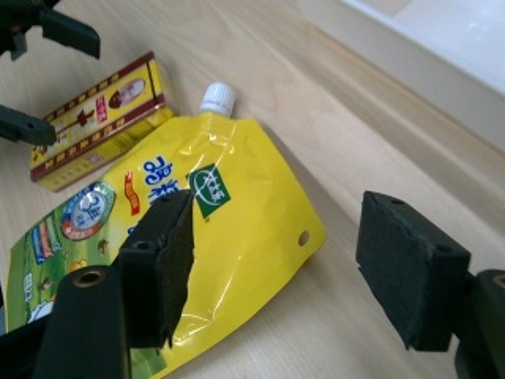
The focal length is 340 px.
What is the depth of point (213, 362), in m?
0.172
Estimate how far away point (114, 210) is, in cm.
21.5
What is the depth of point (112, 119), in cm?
24.1
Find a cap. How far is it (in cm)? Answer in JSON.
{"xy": [218, 100], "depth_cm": 21.5}
